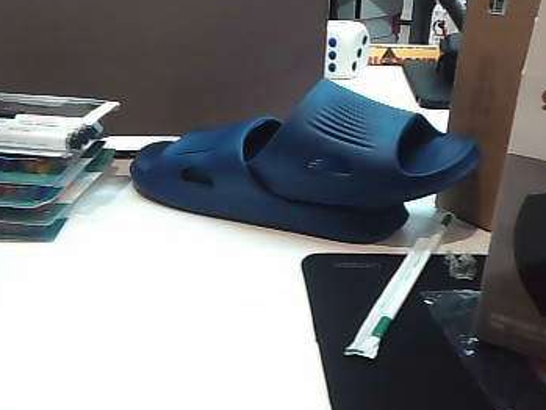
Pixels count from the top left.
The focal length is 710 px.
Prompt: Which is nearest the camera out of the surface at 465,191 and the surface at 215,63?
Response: surface at 465,191

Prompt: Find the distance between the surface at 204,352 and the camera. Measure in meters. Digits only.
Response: 0.440

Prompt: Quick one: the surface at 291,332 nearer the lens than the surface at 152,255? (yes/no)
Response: yes

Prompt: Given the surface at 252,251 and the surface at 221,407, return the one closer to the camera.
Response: surface at 221,407

